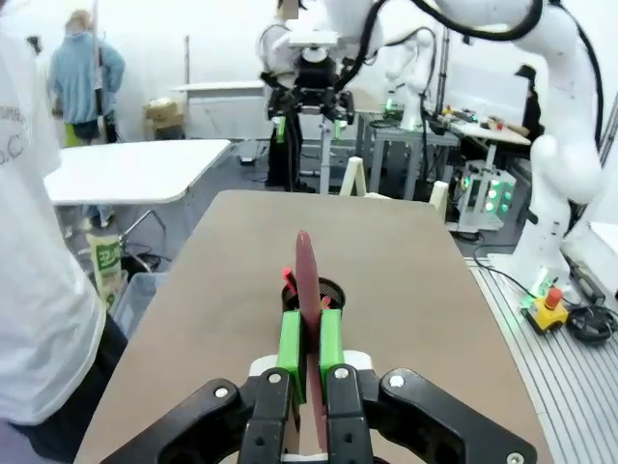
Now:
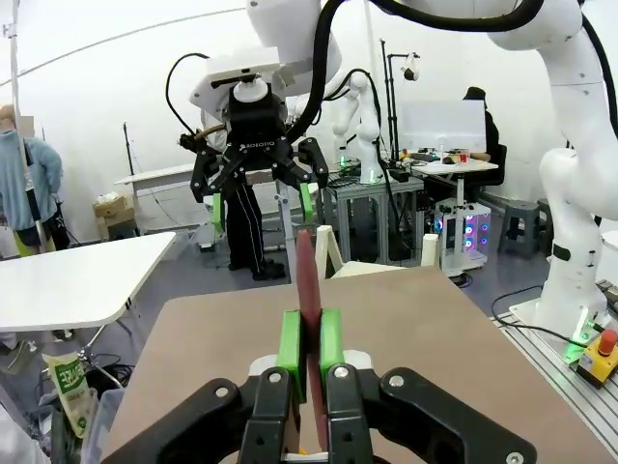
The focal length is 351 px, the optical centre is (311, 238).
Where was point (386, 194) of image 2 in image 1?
[421, 143]
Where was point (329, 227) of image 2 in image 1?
[360, 160]
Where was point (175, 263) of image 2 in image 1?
[215, 171]
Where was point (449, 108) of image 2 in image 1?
[497, 79]
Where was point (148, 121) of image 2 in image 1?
[209, 36]
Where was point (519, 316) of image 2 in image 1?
[493, 263]
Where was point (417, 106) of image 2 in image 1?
[468, 70]
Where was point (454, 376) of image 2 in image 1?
[417, 274]
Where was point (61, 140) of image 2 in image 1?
[120, 44]
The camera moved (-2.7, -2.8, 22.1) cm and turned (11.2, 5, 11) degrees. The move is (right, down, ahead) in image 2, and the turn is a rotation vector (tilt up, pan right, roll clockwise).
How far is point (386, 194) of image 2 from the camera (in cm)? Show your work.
Match in image 1: (421, 143)
Lens distortion: too large to triangulate
Depth by eye ≈ 226.2 cm
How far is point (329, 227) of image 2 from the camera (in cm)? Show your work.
Match in image 1: (360, 160)
Lens distortion: small
Corrected for the turn = (360, 160) rotated by (-11.2, -5, -11) degrees = (320, 225)
Shift in x = 320 - 329 = -9 px, too small to triangulate
Depth by eye ≈ 122.5 cm
